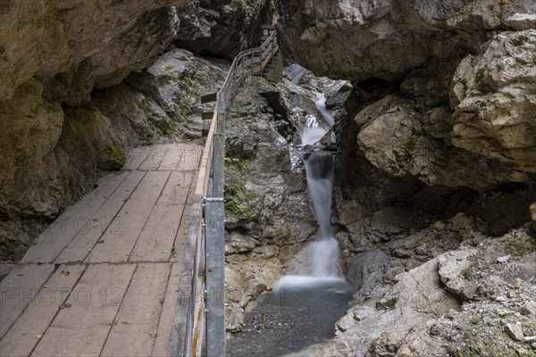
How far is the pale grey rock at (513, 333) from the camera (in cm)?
576.6
